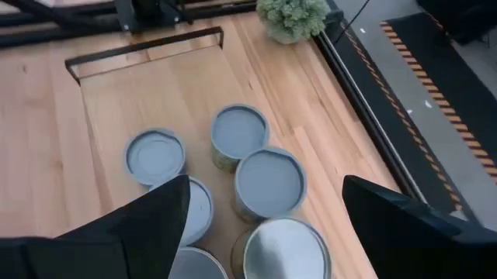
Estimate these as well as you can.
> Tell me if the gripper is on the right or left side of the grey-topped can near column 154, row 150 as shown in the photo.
Right.
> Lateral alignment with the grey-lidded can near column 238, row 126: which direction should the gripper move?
Left.
